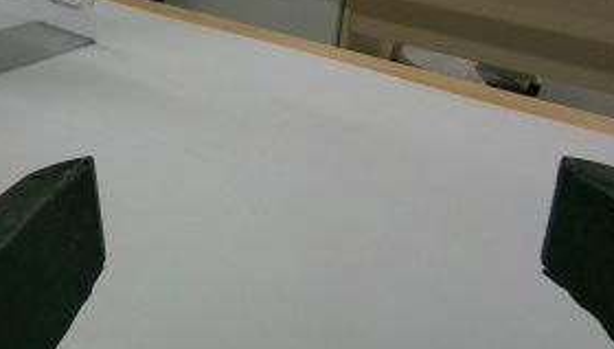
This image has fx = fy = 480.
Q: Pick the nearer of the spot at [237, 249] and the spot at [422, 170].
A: the spot at [237, 249]
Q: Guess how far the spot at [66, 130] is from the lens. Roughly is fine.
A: around 31 cm
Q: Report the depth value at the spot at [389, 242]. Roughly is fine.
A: around 25 cm
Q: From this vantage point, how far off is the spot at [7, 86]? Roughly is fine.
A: around 36 cm
